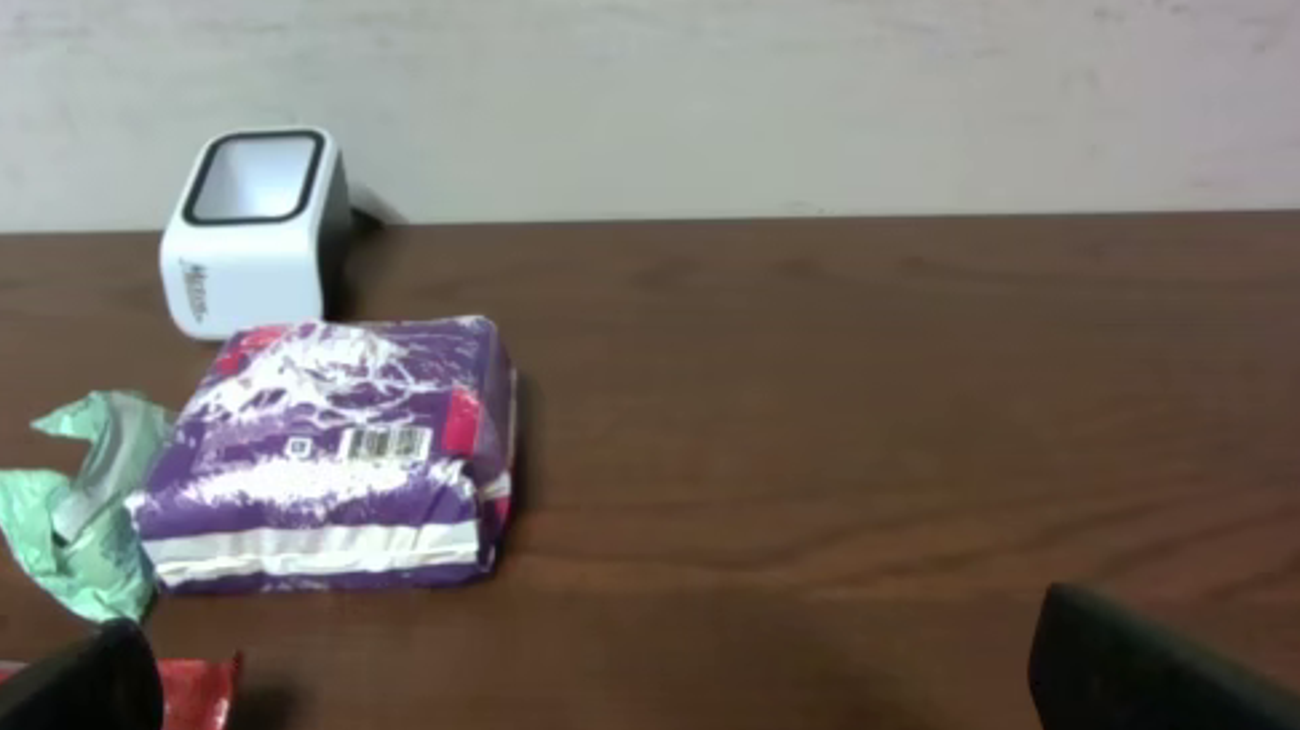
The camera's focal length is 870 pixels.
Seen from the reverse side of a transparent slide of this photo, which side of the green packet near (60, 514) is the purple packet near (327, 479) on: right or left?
Left
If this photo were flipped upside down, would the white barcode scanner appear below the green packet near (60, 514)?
Yes
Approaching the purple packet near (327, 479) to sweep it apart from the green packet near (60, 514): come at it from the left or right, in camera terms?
Left
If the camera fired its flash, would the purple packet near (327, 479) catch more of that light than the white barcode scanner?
Yes
